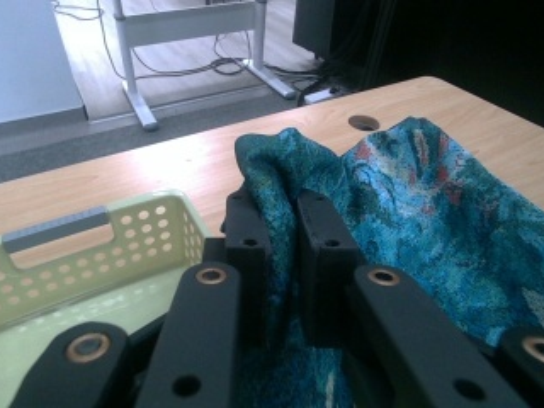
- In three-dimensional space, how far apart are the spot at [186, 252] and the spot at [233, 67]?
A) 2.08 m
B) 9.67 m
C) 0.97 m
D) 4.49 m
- A
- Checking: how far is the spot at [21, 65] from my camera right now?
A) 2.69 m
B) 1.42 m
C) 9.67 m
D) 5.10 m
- B
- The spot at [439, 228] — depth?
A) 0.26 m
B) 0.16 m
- B
